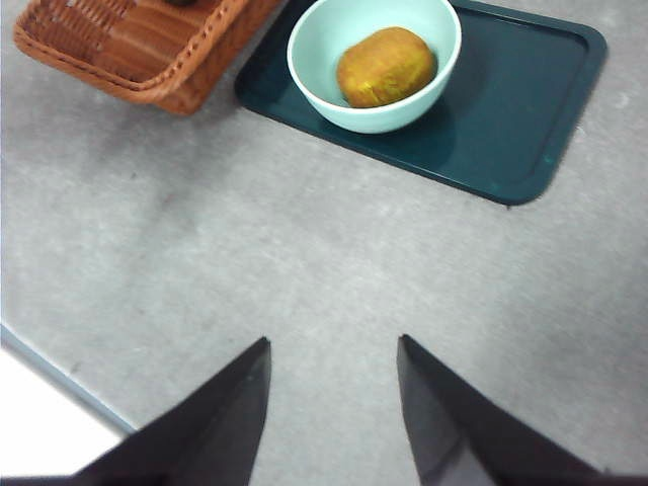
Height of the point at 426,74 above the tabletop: 3.6 centimetres.
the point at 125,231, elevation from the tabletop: 0.0 centimetres.
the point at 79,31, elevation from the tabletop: 2.5 centimetres.
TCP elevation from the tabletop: 17.8 centimetres.
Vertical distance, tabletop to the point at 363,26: 3.3 centimetres.
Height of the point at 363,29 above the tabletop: 3.1 centimetres.
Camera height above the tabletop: 30.2 centimetres.
